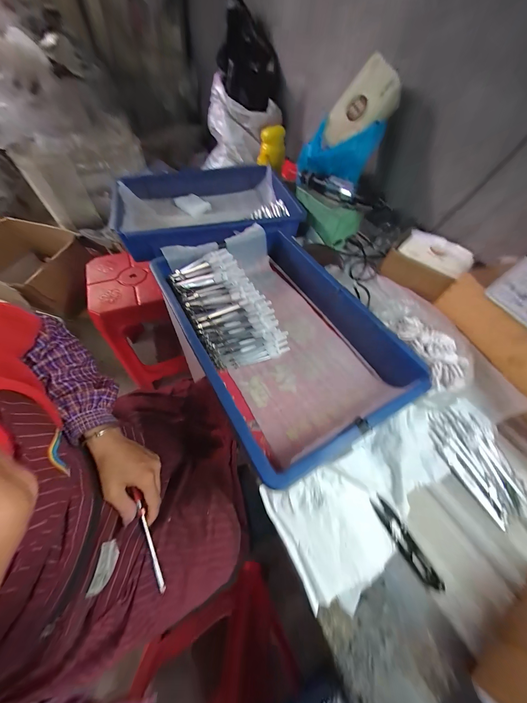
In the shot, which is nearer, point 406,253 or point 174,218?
point 406,253

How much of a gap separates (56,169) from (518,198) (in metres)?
1.365

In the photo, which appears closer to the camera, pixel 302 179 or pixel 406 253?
pixel 406 253

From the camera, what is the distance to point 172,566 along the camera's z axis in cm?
30.4

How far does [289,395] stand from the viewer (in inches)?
13.66

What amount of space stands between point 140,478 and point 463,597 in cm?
41.0

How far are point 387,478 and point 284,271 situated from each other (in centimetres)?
43.1

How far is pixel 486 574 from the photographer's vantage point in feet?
0.864

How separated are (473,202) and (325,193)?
280mm

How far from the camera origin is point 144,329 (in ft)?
3.654

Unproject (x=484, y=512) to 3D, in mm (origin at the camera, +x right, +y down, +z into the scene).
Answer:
(290, 211, 294)

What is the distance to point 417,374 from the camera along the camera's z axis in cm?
32.6

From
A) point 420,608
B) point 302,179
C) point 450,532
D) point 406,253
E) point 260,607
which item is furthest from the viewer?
point 260,607

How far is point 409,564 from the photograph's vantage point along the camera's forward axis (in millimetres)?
262

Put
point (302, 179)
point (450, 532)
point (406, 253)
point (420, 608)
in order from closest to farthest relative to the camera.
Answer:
1. point (420, 608)
2. point (450, 532)
3. point (406, 253)
4. point (302, 179)

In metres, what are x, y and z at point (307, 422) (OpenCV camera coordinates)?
(0.063, 0.102, 0.321)

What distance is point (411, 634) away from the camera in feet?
0.772

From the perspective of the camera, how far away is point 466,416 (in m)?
0.343

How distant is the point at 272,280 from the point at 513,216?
46.7 centimetres

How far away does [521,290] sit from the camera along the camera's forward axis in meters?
0.330

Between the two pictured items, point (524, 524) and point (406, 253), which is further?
point (406, 253)

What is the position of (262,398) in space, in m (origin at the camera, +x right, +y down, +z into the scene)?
(-0.002, 0.070, 0.335)

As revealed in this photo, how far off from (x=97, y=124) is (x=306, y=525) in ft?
4.834
